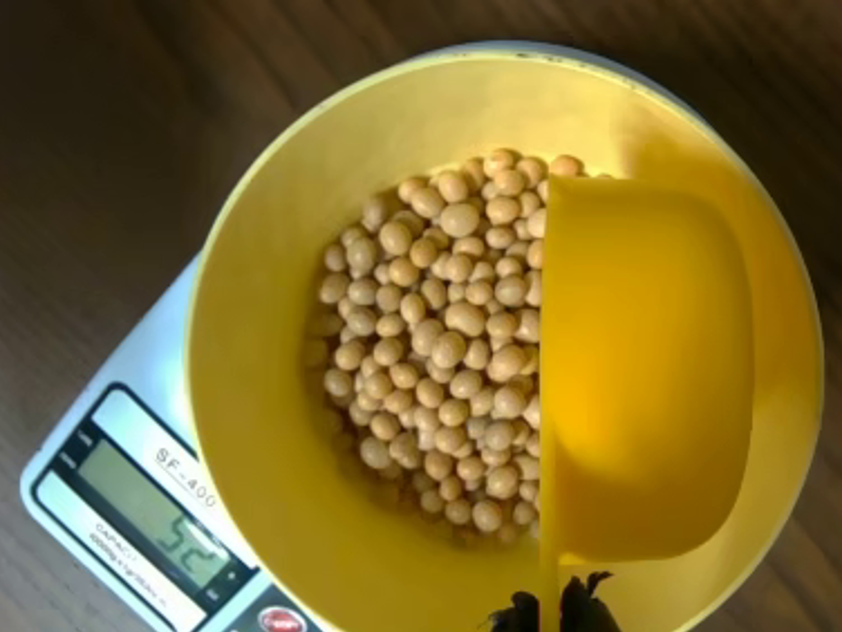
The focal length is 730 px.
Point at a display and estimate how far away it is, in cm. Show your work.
Pixel: (113, 474)
Edge pixels: (91, 455), (215, 572)
Span in the image = sqrt((215 - 91)^2 + (572 - 455)^2) = 170 px
Physical span: about 5.0 cm
Depth = focal length * physical span / span in the image = 730 * 5.0 / 170 = 21.5 cm
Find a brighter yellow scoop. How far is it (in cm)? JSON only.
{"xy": [643, 270], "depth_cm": 10.0}
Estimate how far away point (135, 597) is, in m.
0.227
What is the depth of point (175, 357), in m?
0.202
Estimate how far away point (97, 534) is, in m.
0.222
